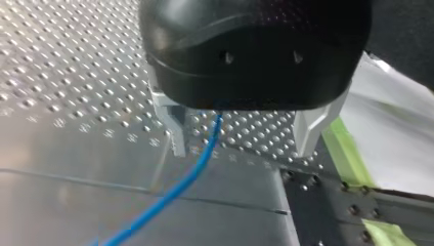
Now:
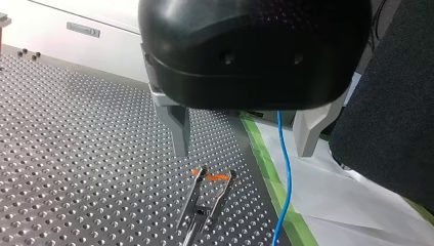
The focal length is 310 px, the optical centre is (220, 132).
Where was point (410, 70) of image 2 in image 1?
out of view
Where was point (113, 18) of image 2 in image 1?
out of view
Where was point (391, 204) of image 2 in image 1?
[417, 94]
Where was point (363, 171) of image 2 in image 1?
[394, 62]
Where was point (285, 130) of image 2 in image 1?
hidden
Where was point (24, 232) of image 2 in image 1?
[36, 49]
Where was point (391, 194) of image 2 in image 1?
[419, 86]
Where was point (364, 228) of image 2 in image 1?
[386, 106]
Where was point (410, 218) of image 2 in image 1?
out of view
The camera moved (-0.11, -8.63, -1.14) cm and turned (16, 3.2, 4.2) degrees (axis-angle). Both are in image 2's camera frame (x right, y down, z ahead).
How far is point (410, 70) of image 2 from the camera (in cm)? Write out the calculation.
In image 1: out of view, so can't triangulate
Depth ≈ 75.7 cm
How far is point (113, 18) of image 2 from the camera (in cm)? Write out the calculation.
In image 1: out of view, so can't triangulate
Depth ≈ 118.3 cm
